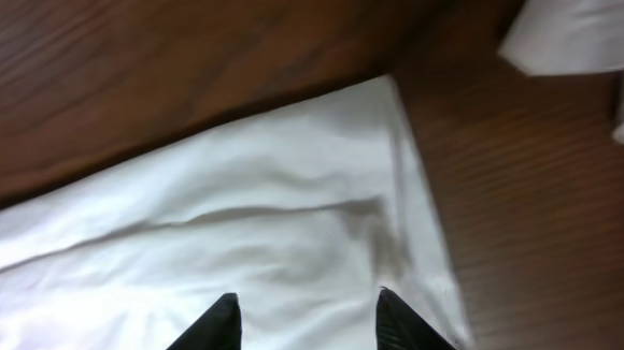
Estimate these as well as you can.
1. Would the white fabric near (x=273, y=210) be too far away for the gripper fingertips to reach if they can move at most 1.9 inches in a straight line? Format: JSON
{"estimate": true}
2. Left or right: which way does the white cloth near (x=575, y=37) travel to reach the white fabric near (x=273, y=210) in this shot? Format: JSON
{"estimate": "left"}
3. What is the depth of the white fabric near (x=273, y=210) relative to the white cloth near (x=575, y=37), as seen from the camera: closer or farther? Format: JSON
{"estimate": "farther"}
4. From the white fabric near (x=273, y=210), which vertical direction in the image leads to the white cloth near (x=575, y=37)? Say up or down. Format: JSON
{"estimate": "up"}
